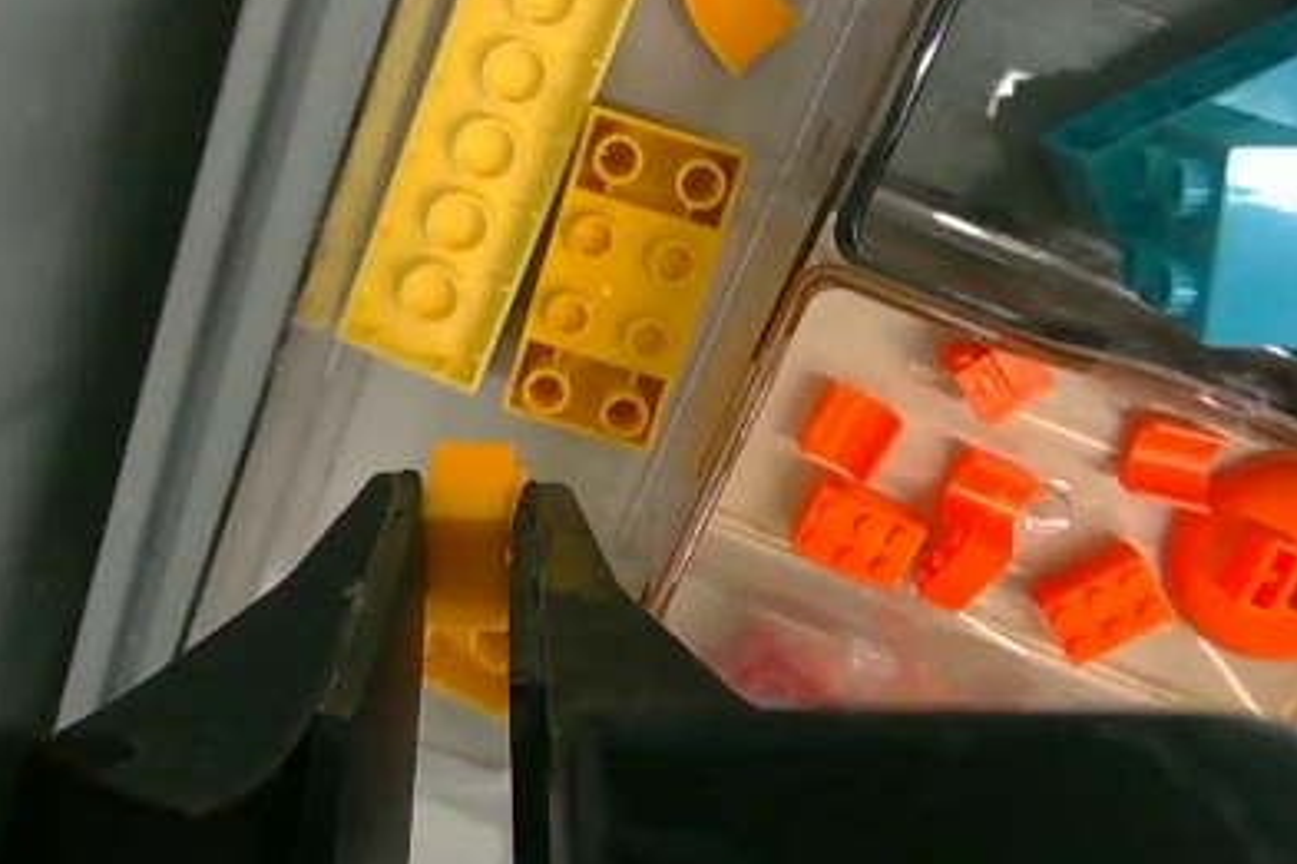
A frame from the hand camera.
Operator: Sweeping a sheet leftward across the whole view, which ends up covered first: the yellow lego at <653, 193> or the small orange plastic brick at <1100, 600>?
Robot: the small orange plastic brick
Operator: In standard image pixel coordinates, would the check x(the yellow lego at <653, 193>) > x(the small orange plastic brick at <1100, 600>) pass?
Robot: no
